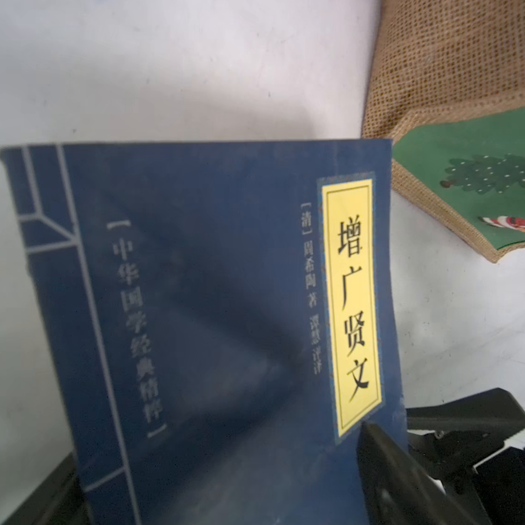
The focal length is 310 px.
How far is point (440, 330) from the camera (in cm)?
28.3
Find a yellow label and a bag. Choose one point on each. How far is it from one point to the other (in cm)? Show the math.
Yellow label: pixel (355, 370), depth: about 12.3 cm
Bag: pixel (513, 102), depth: about 12.4 cm
Difference in the image plane: about 11.8 cm
Depth difference = 12.4 - 12.3 = 0.1 cm
Straight-line distance = sqrt(difference in the image plane^2 + depth difference^2) = sqrt(11.8^2 + 0.1^2) = 11.8 cm
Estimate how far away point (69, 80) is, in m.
0.086
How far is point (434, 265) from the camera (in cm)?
26.5
